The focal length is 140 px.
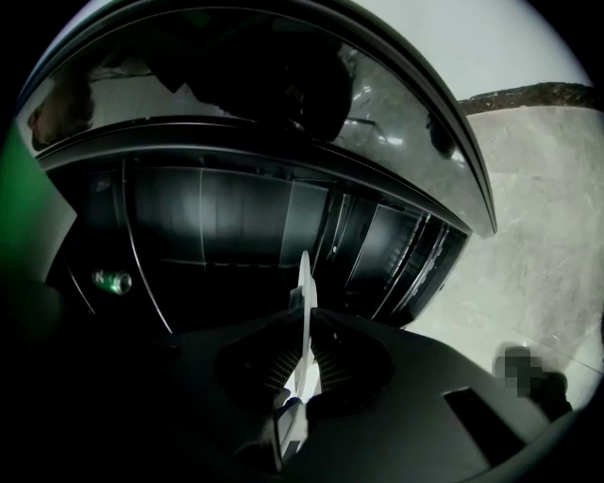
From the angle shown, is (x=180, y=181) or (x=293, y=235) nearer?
(x=180, y=181)

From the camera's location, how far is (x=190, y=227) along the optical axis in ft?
1.020

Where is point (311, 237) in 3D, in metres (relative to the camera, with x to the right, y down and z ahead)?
(0.014, -0.008, 0.444)

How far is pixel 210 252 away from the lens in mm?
369

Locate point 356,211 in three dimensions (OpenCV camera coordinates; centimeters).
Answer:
(14.1, -8.1, 39.6)

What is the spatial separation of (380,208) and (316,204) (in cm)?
17.5

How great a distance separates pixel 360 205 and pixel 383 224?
8.5 centimetres

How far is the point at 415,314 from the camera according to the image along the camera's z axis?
0.363 m

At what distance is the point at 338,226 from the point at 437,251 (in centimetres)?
30.3

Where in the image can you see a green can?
(114, 281)

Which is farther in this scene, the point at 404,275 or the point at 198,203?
the point at 404,275

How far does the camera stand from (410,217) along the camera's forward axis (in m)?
0.377

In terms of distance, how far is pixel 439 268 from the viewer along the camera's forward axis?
317 mm

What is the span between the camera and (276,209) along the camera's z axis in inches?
14.84

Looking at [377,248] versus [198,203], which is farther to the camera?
[377,248]

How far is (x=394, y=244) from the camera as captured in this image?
0.412m

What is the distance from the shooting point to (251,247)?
40.6cm

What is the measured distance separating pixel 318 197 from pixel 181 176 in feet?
1.164
